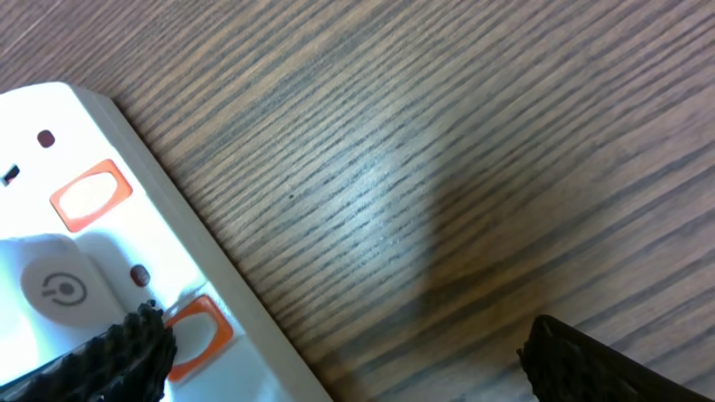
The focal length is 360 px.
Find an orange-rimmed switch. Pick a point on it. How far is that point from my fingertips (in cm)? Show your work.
Where the fingertips would meet: pixel (353, 332), depth ≈ 9.5 cm
Orange-rimmed switch: pixel (199, 324), depth ≈ 10.6 cm
Ahead = object depth - fingertip depth = 10.6 - 9.5 = 1.1 cm
Right of the fingertips ≈ -4.5 cm
Down from the fingertips ≈ 0.2 cm
Straight-line distance = √(ahead² + right² + down²) = √(1.1² + (-4.5)² + 0.2²) = 4.6 cm
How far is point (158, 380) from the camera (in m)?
0.086
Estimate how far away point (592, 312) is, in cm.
10.3
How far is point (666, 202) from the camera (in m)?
0.100
